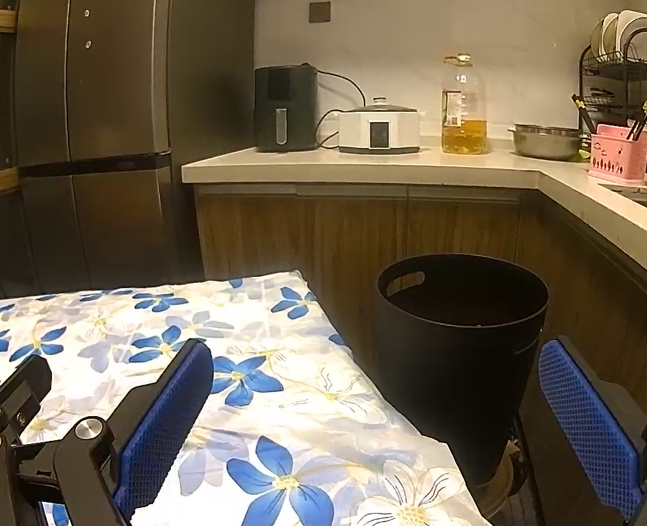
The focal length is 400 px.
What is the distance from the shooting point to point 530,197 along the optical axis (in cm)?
91.5

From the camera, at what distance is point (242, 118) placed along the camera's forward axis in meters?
1.438

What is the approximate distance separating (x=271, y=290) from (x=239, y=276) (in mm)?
520

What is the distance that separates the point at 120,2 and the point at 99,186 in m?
0.529

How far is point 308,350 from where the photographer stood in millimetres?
502

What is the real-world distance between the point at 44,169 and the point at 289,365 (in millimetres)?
1164

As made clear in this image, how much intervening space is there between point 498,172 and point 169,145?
2.848 ft

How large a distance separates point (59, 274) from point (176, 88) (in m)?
0.779

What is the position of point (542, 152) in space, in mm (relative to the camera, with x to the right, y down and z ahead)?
(710, -358, 1140)

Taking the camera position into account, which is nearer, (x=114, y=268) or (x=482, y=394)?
(x=482, y=394)

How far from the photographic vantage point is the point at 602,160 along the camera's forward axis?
2.581ft

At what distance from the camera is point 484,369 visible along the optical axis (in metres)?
0.400

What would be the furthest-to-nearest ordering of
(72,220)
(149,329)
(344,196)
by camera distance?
1. (72,220)
2. (344,196)
3. (149,329)

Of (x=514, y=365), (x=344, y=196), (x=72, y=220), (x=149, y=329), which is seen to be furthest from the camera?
(x=72, y=220)

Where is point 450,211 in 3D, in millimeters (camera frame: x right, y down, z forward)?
(321, -129, 977)

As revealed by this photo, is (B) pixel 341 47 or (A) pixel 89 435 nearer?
(A) pixel 89 435

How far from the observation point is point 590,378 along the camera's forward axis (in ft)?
0.278

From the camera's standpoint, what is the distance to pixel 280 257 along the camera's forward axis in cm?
112.6

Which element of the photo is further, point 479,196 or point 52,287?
point 52,287

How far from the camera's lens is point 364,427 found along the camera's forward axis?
0.364 meters

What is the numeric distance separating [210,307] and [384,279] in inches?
11.06

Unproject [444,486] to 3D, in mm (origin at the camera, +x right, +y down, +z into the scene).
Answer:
(91, 181, 277)

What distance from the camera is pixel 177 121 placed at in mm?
1038
